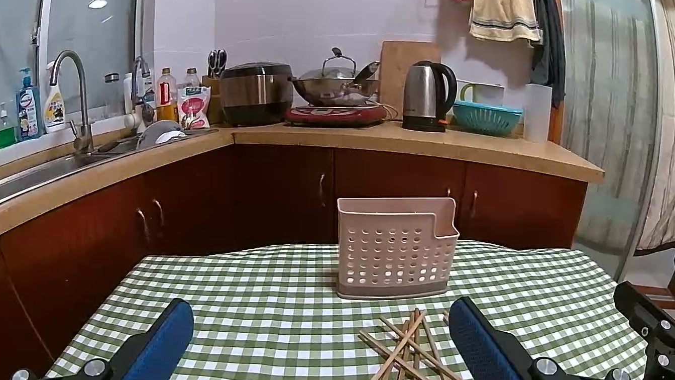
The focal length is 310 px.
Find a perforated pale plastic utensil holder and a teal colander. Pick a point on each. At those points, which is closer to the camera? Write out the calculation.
Perforated pale plastic utensil holder: pixel (396, 245), depth: about 43.3 cm
Teal colander: pixel (479, 118), depth: about 92.3 cm
Depths: 43.3 < 92.3
Answer: perforated pale plastic utensil holder
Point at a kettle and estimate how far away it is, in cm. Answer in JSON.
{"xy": [426, 104], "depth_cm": 90.1}
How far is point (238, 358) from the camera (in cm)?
35.4
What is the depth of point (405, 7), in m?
1.09
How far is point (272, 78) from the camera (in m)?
1.05
